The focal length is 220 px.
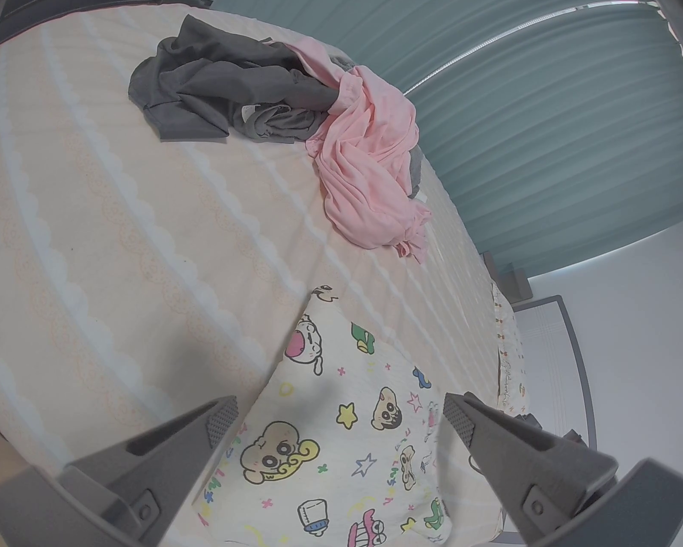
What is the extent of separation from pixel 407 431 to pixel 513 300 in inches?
67.45

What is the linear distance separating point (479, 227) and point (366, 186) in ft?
5.145

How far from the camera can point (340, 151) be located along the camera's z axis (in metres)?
0.296

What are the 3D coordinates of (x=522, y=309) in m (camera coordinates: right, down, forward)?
(1.327, 0.243, 1.331)

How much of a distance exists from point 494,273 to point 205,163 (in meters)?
1.894

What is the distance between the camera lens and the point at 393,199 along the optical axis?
0.304 metres

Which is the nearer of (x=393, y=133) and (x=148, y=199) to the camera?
(x=148, y=199)

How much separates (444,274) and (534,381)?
1097mm

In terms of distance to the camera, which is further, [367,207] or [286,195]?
[367,207]

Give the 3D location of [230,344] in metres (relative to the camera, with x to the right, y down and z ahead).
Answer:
(-0.086, 0.054, 0.155)

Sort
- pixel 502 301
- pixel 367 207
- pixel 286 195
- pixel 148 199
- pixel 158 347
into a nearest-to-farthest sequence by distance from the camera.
pixel 158 347 → pixel 148 199 → pixel 286 195 → pixel 367 207 → pixel 502 301

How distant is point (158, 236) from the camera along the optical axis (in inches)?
5.55

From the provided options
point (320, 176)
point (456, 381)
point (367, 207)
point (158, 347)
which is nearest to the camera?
point (158, 347)

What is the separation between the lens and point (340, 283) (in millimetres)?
274

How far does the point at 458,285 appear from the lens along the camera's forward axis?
67.0 centimetres

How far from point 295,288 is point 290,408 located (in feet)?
0.387

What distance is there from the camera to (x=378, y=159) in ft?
1.065

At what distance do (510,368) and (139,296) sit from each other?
46.39 inches

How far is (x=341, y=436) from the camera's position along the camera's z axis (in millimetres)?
147

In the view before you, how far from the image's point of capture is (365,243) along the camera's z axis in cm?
32.1

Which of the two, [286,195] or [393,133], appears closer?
[286,195]

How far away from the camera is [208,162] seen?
7.62 inches

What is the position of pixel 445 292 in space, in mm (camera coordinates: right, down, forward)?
(270, 46, 543)
